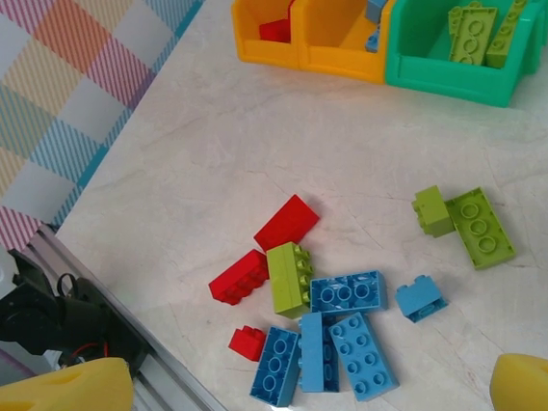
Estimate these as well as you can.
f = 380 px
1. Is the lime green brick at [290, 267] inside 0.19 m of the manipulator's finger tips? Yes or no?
no
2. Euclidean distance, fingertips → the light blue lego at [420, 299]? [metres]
0.211 m
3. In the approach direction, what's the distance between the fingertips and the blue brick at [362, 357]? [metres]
0.159 m
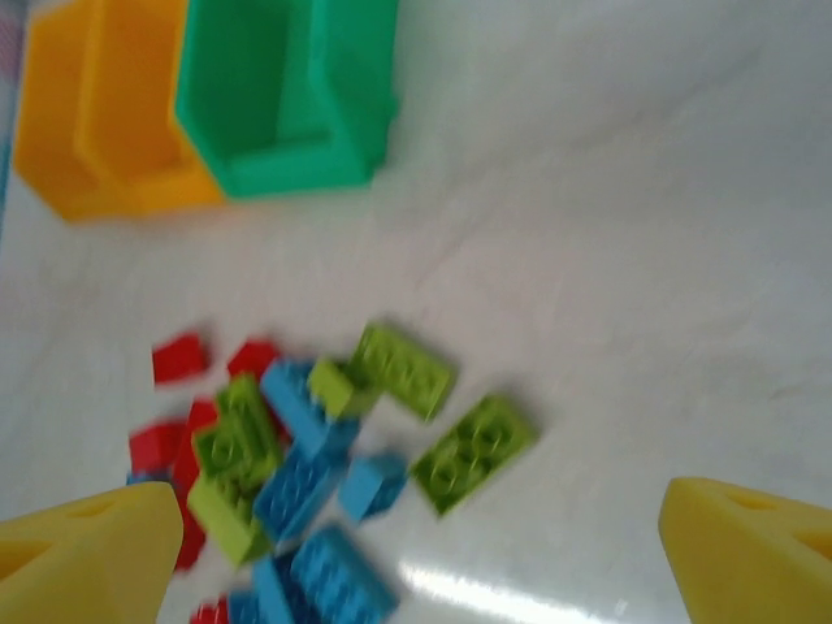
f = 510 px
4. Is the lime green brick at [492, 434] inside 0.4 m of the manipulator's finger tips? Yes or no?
yes
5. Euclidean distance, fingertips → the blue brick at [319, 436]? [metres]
0.211 m
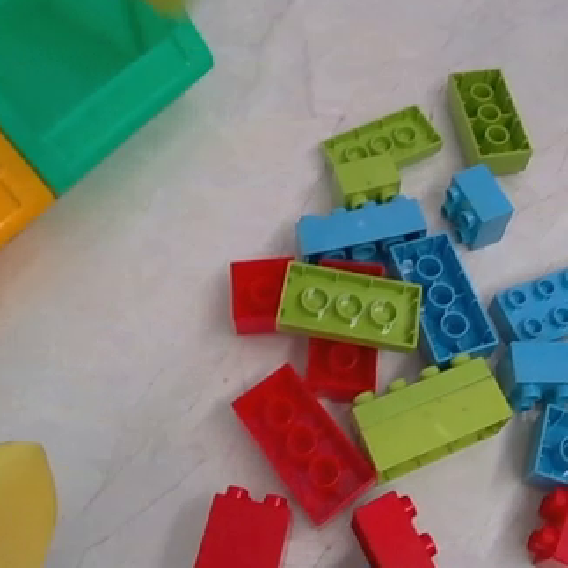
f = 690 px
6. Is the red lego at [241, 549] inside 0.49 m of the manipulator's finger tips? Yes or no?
yes
